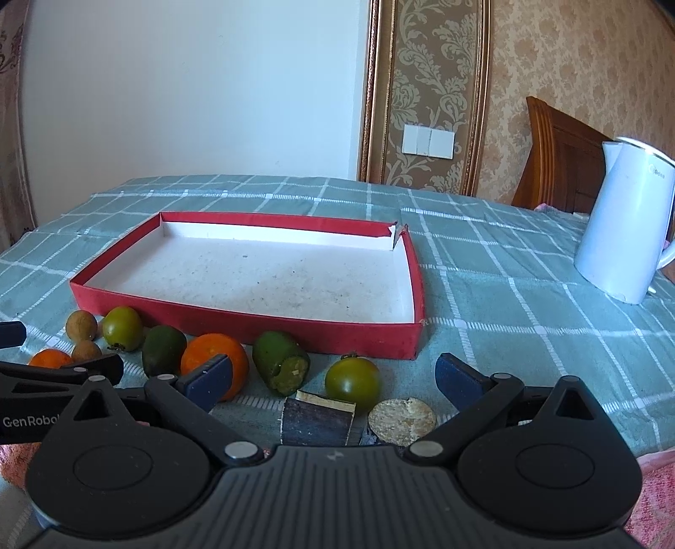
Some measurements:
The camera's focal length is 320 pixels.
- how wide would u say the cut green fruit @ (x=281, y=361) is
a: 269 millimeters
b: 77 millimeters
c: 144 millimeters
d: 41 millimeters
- d
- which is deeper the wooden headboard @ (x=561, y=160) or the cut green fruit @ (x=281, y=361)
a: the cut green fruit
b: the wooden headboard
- b
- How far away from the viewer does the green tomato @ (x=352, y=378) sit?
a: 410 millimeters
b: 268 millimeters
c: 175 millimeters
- c
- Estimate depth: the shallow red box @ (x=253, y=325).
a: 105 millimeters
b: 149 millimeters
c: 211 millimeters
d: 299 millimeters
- c
